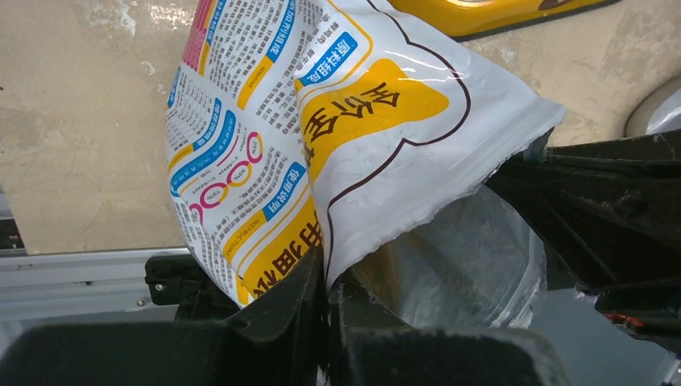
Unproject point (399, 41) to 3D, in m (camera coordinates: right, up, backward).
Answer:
(0.025, 0.071, -0.158)

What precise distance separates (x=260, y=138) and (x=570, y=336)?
725 mm

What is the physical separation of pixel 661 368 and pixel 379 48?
1.012 m

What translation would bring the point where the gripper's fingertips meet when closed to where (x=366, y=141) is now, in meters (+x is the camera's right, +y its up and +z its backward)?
(0.016, 0.046, 0.010)

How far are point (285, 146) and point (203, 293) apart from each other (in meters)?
0.229

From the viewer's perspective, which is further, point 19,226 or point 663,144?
point 19,226

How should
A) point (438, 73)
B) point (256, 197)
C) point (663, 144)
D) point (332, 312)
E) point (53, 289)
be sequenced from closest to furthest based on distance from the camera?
point (332, 312)
point (663, 144)
point (438, 73)
point (256, 197)
point (53, 289)

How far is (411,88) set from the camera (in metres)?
0.152

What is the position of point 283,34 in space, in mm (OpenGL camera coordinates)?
(-34, 88, -187)

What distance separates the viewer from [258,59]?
0.196 metres

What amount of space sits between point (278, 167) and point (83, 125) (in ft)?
0.993

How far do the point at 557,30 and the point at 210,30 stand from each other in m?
0.402

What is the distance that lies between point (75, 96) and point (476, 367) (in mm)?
439

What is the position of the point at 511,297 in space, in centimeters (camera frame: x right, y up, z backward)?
(10.1, -6.2, -21.0)

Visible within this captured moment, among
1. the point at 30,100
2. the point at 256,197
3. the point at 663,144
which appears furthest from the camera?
the point at 30,100

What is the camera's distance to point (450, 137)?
0.458ft

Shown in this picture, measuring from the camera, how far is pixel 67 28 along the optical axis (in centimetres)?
32.1

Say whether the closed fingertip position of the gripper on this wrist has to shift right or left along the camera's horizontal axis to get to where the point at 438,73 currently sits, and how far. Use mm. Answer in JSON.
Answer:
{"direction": "right", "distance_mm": 49}

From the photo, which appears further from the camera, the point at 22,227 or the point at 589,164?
the point at 22,227

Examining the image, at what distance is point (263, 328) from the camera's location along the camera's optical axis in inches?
2.69

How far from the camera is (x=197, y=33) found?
0.241m

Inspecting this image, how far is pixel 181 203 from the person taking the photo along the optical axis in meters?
0.213

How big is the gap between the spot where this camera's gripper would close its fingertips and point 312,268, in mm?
35

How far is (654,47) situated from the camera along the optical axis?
44.5 cm

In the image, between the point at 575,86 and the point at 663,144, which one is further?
the point at 575,86

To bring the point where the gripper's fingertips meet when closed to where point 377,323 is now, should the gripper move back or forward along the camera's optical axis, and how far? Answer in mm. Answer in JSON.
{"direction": "back", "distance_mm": 73}

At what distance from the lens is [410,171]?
13.3 cm
